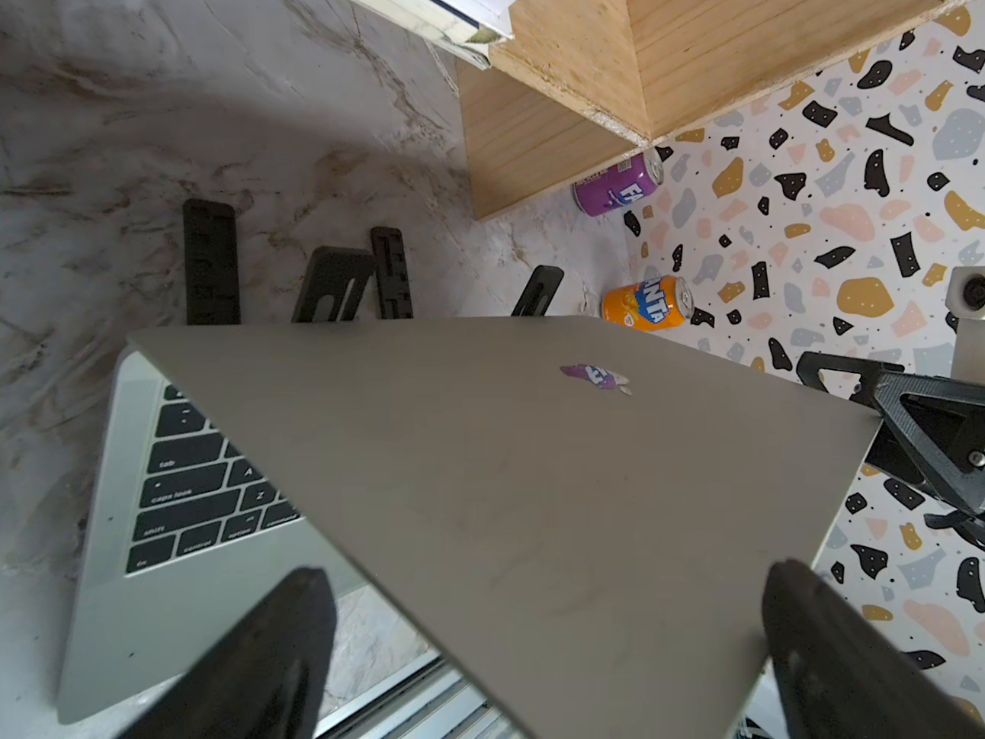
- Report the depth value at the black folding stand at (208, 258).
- 0.34 meters
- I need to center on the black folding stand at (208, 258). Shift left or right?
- Left
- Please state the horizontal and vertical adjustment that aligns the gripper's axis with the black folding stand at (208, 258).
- Left 0.23 meters, then down 0.04 meters
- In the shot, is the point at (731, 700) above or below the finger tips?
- Below
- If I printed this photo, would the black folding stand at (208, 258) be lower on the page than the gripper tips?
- No
